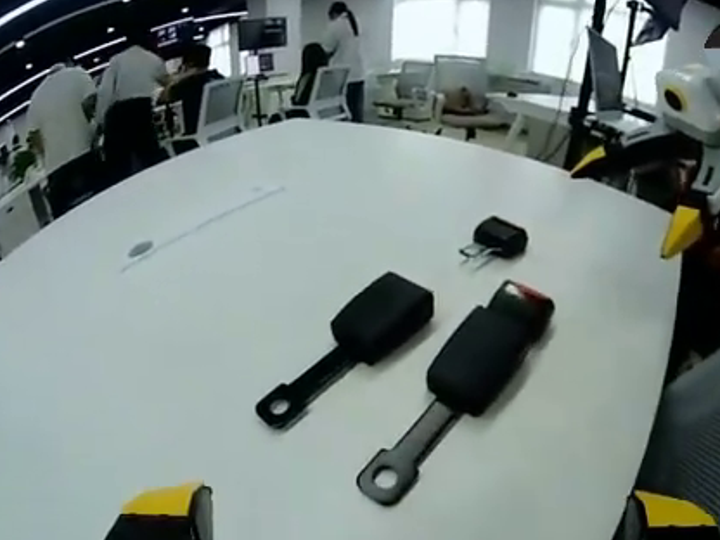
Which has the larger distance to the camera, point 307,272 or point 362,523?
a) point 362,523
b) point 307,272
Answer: b
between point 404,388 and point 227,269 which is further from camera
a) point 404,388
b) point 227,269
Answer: b
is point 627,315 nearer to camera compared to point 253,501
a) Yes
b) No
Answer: b
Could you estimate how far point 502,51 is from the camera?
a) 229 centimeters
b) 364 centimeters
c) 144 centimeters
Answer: b
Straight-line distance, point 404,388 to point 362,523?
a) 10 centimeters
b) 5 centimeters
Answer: a
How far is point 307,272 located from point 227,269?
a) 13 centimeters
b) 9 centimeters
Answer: b
